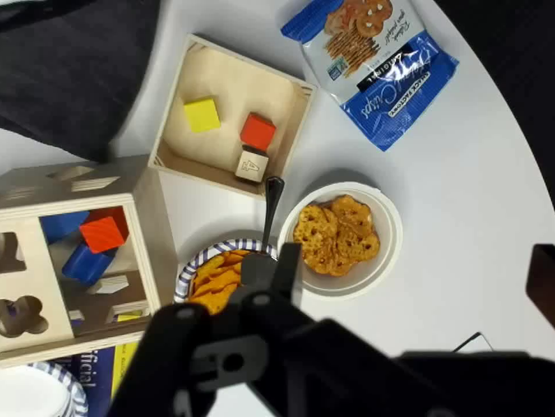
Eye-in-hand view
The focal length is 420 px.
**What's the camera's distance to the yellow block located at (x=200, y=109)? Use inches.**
17.1

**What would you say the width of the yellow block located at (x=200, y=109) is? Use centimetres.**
3.0

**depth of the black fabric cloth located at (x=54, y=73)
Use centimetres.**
39.9

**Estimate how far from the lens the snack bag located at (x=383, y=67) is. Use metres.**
0.482

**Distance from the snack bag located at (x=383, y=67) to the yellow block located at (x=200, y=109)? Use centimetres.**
20.7

